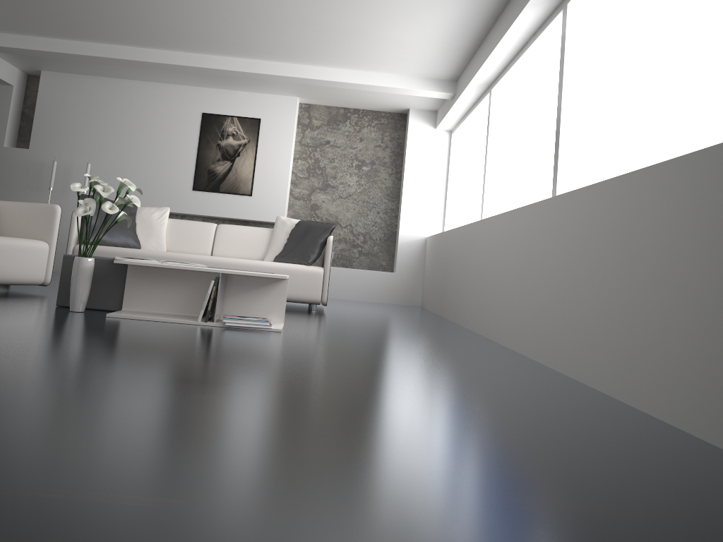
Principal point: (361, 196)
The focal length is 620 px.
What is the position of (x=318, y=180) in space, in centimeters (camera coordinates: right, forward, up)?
(-56, 815, 21)

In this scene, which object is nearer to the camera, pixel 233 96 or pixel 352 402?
pixel 352 402

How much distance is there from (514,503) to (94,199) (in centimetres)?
319

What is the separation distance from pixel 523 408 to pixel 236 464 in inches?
44.4

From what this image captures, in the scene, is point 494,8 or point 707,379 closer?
point 707,379

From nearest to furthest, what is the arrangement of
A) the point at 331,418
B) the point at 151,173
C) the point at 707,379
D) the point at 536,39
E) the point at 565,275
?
1. the point at 331,418
2. the point at 707,379
3. the point at 565,275
4. the point at 536,39
5. the point at 151,173

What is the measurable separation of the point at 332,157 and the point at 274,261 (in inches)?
108

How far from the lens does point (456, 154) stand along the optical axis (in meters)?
7.91

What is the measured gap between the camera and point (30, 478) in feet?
3.40

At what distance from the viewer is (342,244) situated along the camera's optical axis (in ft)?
26.5

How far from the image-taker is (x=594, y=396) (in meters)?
2.37

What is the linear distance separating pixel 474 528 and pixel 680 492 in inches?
22.3

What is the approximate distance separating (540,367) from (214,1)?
3.90 m

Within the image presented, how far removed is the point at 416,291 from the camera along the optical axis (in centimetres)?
776

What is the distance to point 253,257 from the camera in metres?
5.89

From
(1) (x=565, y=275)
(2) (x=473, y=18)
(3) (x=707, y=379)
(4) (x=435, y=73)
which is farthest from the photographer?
(4) (x=435, y=73)

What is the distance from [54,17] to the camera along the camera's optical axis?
5963 mm

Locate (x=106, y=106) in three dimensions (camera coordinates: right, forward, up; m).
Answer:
(-3.23, 7.86, 1.13)

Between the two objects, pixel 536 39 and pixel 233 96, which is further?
pixel 233 96

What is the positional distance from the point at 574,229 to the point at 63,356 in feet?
7.30

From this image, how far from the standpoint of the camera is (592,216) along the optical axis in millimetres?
2753

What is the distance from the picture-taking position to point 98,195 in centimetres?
366

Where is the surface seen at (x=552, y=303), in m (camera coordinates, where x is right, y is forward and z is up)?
(0.96, 3.14, -0.54)
